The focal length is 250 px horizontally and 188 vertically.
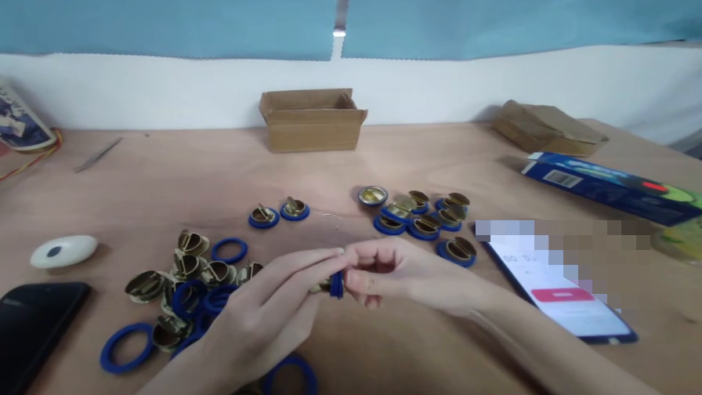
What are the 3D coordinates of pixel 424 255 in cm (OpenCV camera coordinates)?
(6.1, 6.4, 23.6)

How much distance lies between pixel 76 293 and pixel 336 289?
28.5 cm

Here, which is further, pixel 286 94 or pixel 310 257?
pixel 286 94

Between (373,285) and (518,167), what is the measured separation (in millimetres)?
461

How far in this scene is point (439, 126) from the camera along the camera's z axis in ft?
2.08

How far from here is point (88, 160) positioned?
383 millimetres

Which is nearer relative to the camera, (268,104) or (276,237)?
(276,237)

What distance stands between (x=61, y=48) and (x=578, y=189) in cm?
93.7

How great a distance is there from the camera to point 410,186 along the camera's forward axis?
447mm

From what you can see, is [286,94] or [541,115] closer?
[286,94]

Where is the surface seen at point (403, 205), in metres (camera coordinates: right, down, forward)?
(0.068, 0.011, 0.355)

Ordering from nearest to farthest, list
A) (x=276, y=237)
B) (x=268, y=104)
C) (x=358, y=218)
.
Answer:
(x=276, y=237) → (x=358, y=218) → (x=268, y=104)

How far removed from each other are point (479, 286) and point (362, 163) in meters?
0.32

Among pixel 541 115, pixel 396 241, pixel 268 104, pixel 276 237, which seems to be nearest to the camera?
pixel 396 241

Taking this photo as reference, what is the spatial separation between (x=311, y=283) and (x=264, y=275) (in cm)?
3.5

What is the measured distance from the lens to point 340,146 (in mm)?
489

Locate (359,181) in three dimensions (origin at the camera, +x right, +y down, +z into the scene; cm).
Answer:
(1.2, -3.8, 43.6)

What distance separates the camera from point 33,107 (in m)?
0.39

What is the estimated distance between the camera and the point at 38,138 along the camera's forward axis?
363mm

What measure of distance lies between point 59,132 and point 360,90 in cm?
69.2

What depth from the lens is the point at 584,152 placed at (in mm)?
557

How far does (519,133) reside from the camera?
0.57 m

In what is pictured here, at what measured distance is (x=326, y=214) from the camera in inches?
14.62
